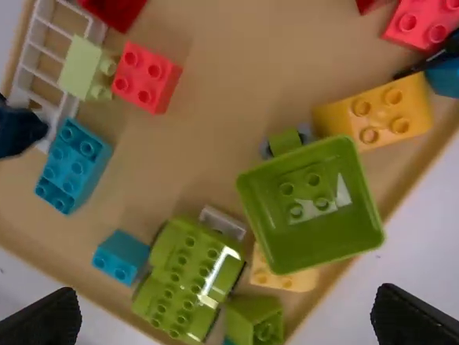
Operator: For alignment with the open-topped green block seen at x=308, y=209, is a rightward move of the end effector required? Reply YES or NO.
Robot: YES
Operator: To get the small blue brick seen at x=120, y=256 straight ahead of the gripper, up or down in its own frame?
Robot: Move the gripper down.
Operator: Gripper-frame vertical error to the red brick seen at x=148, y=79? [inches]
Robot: Move the gripper 2.0 inches up.
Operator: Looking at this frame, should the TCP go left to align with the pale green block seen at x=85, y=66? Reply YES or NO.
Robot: YES
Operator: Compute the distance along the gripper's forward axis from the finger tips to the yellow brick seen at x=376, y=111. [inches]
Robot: Looks like 4.0 inches.
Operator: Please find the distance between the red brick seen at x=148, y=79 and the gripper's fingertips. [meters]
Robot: roughly 0.145 meters
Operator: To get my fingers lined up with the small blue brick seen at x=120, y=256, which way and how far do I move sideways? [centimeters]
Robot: From here, 7.5 centimeters left.
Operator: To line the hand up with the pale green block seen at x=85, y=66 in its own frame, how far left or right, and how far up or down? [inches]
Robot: You'd move 3.3 inches left and 2.4 inches up.
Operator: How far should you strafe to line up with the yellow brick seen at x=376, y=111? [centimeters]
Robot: It comes to 8.3 centimeters right.
